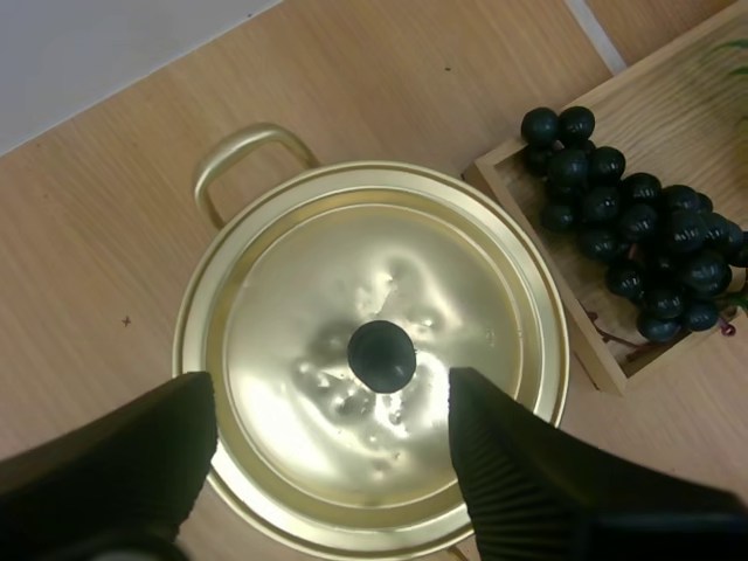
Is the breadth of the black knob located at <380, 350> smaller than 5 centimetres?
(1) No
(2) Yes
2
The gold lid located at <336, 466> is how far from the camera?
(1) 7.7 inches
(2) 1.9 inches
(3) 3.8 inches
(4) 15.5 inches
1
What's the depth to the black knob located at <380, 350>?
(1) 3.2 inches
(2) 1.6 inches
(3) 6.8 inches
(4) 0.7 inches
3
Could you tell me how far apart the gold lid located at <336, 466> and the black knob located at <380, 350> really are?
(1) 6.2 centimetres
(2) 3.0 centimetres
1
